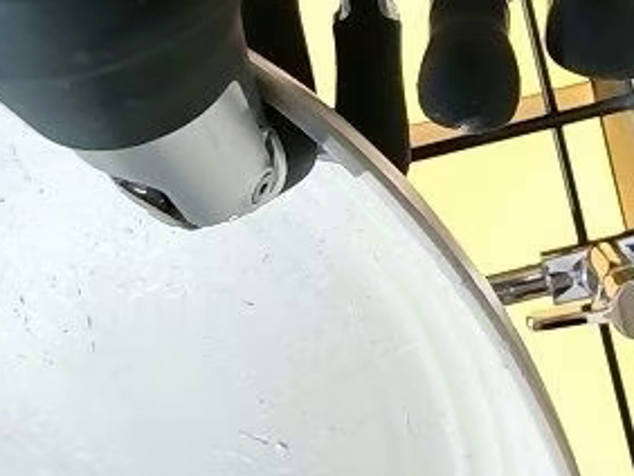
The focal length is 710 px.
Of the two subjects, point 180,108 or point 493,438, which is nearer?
point 180,108

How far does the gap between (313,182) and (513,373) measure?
0.165ft

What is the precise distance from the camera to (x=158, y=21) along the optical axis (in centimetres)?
6.4

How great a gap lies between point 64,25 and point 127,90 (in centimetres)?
1.0

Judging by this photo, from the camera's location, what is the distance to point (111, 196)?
0.162 m

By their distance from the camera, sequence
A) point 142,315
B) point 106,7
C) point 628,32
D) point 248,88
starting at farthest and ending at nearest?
point 142,315 > point 628,32 > point 248,88 > point 106,7

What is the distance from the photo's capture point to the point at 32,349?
190mm

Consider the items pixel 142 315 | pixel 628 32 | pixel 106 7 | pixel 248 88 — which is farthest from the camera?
pixel 142 315

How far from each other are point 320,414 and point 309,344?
1.9 cm

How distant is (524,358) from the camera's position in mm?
114

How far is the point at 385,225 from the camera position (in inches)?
5.24

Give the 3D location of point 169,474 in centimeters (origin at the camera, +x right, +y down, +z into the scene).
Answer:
(-3.7, 6.0, 19.6)

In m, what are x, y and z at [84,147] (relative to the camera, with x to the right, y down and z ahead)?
(-0.025, -0.010, 0.079)

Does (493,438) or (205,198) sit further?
(493,438)

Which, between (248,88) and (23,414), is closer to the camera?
(248,88)

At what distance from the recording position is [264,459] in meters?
0.184

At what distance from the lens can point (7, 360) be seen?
194 millimetres

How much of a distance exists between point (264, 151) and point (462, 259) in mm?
36

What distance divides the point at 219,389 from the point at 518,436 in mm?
71

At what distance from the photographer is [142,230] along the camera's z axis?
0.534ft

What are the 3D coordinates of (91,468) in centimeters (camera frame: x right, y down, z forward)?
(-5.8, 5.9, 20.1)

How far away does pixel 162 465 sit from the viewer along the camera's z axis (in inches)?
7.68

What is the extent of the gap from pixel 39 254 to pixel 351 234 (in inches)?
3.17
